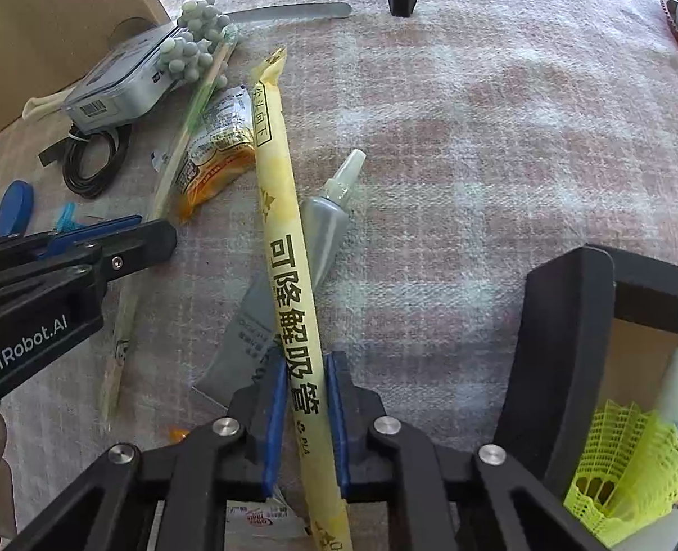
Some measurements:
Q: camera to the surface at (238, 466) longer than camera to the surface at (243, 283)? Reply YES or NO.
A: NO
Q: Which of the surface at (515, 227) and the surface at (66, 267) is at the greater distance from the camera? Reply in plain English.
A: Of the two, the surface at (515, 227) and the surface at (66, 267), the farther is the surface at (515, 227).
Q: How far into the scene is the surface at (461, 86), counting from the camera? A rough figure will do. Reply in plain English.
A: Measured from the camera, the surface at (461, 86) is 5 inches away.
